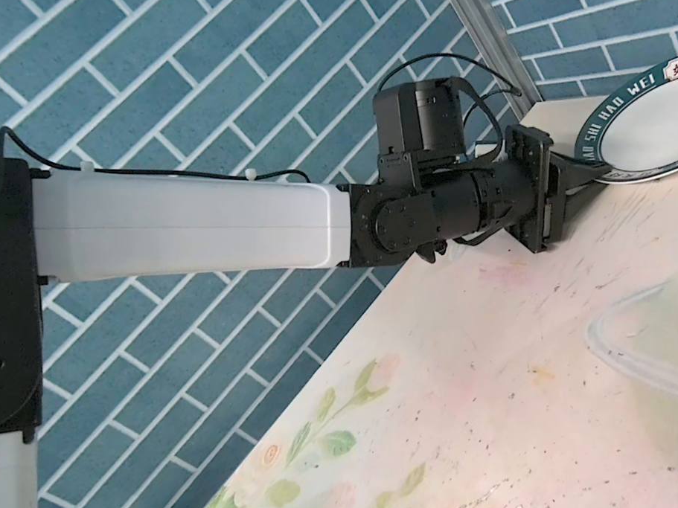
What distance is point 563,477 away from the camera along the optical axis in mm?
313

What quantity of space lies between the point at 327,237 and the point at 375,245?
0.123 feet

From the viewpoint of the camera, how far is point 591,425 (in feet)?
1.054

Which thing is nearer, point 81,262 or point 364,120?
point 81,262

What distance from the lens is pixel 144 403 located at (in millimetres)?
625

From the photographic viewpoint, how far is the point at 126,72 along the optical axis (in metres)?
0.566

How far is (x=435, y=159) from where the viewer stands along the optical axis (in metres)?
0.393

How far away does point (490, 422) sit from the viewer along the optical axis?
387mm

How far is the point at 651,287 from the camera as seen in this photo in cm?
35.3

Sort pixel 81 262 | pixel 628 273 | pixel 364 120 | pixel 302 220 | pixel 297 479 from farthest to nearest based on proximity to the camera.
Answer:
pixel 364 120 → pixel 297 479 → pixel 628 273 → pixel 302 220 → pixel 81 262

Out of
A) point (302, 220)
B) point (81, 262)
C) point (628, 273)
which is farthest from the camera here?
point (628, 273)

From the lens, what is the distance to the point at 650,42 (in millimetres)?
505

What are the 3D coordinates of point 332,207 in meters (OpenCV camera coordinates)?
(-0.001, -0.028, 0.341)

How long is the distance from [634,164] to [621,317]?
0.172 metres

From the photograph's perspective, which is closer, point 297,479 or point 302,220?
point 302,220

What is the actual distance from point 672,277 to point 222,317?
49.1 cm

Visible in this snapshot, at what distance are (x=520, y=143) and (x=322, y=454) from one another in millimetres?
345

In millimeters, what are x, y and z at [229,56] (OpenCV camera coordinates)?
(-113, -203, 597)

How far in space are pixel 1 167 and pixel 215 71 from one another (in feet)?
1.221

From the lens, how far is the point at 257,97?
614mm

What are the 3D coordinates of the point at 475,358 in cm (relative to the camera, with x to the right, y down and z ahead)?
(12.8, 9.1, 44.5)

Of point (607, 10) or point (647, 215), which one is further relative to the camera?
point (607, 10)

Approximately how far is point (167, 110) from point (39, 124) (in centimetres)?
11.1
